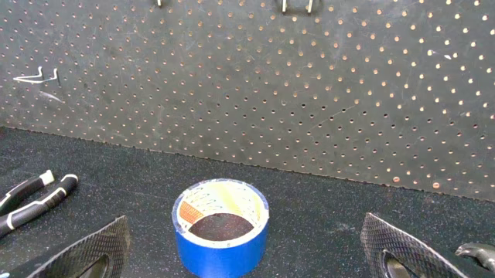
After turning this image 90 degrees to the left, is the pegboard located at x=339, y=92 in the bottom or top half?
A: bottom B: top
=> B
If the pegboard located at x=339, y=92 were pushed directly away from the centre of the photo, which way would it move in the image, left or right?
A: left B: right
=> B
